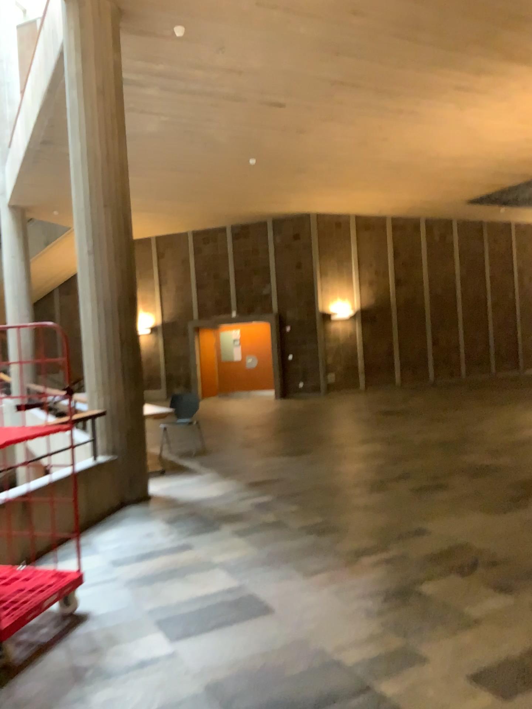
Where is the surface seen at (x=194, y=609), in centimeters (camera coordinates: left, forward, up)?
(40, 330, -142)

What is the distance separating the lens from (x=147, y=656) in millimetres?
2826

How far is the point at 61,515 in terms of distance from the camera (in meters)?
3.49

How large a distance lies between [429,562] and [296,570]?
842 mm

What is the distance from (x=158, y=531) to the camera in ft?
15.3

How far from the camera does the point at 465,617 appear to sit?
9.94 ft

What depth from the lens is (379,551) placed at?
4.03 meters

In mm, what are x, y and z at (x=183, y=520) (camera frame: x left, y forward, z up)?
(693, 4930, -1386)

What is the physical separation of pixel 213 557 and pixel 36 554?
46.9 inches

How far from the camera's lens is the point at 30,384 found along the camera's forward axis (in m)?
3.54

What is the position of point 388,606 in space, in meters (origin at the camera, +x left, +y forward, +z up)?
(-0.65, 3.20, -1.36)

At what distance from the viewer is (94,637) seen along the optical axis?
3057 mm

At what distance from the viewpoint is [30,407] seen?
350 centimetres

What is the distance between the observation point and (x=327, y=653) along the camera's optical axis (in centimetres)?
276
